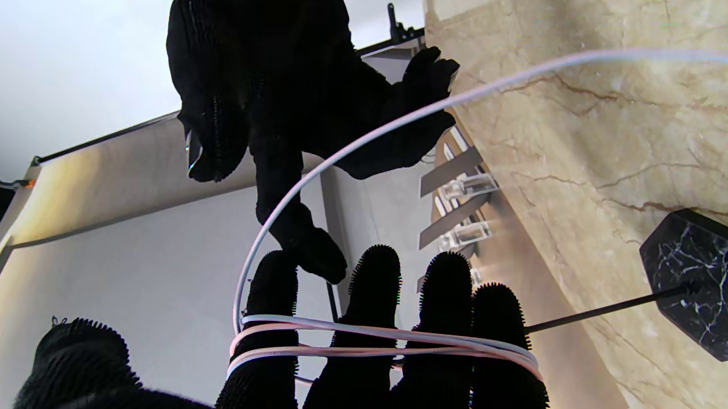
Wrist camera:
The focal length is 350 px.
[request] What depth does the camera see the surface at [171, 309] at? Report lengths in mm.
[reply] Roughly 616mm from the viewpoint.
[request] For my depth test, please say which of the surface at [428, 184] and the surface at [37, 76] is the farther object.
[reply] The surface at [37, 76] sits farther back.
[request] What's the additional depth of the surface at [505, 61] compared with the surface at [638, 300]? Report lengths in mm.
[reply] It's 219mm deeper.
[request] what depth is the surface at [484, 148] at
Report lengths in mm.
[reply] It's 623mm away.
